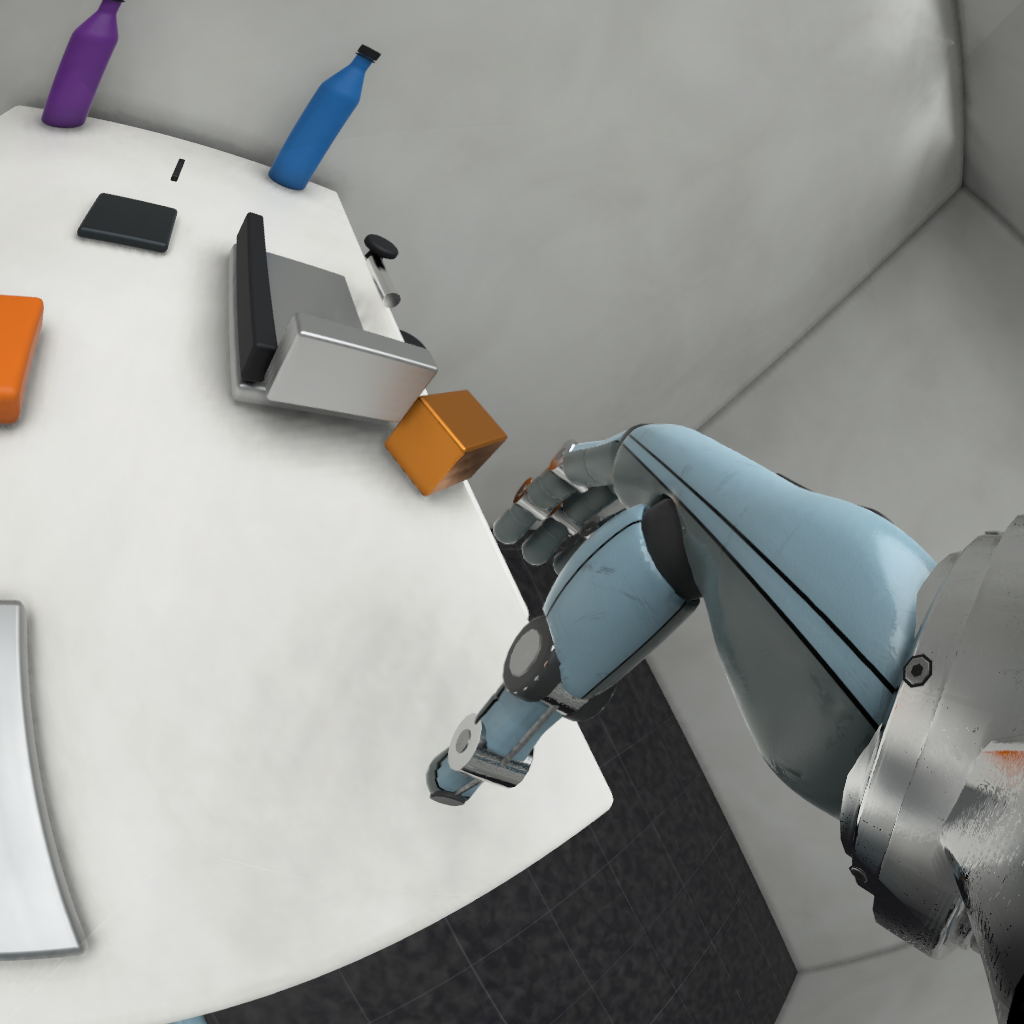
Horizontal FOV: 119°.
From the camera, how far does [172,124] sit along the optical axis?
40.7 cm

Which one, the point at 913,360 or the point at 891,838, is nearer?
the point at 891,838

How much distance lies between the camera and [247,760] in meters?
0.158

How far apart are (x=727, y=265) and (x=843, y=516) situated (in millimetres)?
1394

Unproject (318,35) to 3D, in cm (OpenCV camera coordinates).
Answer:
(-26.0, -64.0, 39.9)

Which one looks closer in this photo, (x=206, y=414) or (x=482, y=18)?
(x=206, y=414)

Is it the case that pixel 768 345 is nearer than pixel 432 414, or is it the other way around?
pixel 432 414

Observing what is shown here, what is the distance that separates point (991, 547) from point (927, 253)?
7.335ft

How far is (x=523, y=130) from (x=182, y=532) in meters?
0.821

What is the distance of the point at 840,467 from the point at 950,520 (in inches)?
19.18

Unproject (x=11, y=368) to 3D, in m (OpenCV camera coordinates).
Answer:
(-0.239, -0.069, 0.139)

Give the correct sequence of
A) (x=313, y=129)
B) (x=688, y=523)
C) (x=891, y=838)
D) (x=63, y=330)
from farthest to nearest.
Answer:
(x=313, y=129)
(x=63, y=330)
(x=688, y=523)
(x=891, y=838)

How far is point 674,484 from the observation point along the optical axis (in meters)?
0.108

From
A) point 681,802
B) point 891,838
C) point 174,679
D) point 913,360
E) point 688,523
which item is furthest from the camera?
point 681,802

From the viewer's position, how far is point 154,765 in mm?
131

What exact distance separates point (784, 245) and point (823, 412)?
0.733 meters

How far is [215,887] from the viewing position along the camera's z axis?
11.7cm

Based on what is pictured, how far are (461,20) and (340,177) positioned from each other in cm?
31.4

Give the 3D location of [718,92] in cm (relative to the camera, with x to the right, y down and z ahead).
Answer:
(41.3, -83.9, 66.5)

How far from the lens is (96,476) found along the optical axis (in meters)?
0.175

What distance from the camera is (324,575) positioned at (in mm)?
240

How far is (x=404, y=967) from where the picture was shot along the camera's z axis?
2.424ft

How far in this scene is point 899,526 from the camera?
4.590ft
